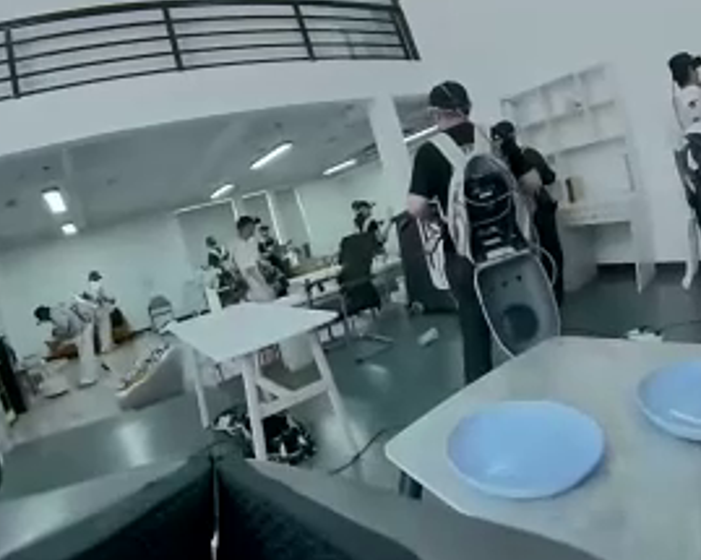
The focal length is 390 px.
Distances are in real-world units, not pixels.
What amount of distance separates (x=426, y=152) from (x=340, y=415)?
1290mm

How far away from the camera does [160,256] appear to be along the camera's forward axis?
17.849ft

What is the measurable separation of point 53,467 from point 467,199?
3.197m

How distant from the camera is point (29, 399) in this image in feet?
12.332

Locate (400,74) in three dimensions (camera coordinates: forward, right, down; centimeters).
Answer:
(446.2, 68.6, -239.3)

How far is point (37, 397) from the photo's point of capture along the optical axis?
154.09 inches

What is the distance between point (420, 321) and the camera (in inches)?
153.64

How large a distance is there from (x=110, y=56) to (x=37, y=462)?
11.768 ft

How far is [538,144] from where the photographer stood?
12.676 feet

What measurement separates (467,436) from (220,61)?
3804 millimetres

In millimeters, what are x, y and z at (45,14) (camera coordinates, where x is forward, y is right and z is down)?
(2307, -2498, -2427)

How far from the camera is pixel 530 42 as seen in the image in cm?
355.5

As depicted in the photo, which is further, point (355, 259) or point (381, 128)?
point (381, 128)

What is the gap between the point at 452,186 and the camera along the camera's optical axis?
174.2cm

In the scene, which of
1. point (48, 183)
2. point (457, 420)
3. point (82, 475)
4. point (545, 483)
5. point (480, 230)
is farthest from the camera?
point (48, 183)

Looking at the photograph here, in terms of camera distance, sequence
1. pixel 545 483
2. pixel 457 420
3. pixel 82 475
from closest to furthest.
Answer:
pixel 545 483
pixel 457 420
pixel 82 475

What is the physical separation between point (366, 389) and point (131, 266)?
4253 mm

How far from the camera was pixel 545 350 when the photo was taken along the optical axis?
1003 millimetres

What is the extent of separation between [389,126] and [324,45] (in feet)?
3.797

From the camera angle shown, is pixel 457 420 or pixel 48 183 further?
pixel 48 183

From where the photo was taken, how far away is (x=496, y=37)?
3.770 m

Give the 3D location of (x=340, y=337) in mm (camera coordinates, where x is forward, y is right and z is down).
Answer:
(4003, -93, 576)

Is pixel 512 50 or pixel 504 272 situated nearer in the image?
pixel 504 272
